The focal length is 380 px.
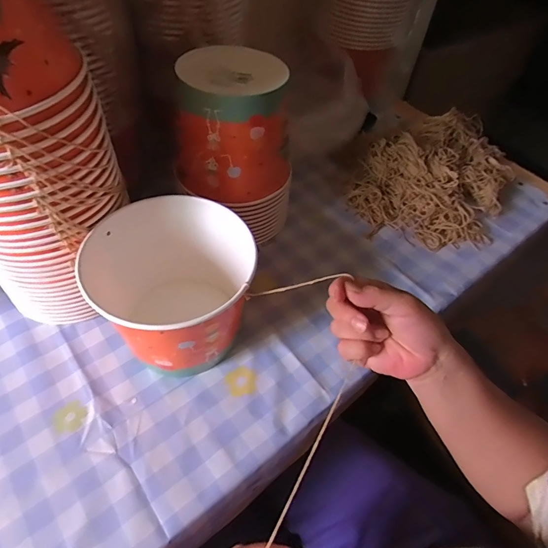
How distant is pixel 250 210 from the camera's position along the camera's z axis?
52.1 cm

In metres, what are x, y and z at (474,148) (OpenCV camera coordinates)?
(0.374, -0.235, 0.708)

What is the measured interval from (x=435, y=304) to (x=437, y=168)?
25.8 cm

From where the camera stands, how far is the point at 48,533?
1.087 feet

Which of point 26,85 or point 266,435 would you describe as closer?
point 26,85

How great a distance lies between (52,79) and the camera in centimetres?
29.0

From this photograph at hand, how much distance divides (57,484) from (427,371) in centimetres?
35.5

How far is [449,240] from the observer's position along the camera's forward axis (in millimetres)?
595

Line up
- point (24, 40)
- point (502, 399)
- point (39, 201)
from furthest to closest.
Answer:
point (502, 399) > point (39, 201) > point (24, 40)

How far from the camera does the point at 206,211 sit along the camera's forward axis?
1.354 ft

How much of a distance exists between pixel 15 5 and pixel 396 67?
0.696 m

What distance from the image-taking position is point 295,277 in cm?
52.3

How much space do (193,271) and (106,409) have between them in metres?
0.178

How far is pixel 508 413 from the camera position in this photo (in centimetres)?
36.2

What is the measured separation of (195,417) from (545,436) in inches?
13.80

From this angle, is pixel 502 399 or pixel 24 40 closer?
pixel 24 40

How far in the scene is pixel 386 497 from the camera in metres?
0.475

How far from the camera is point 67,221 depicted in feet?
1.149

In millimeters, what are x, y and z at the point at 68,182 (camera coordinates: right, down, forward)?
(-179, -79, 330)

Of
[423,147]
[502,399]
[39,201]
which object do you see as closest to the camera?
[39,201]

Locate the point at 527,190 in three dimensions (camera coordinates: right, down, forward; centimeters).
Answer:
(48.9, -16.1, 73.3)

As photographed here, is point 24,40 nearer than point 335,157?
Yes

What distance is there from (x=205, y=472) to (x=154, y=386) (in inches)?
4.24
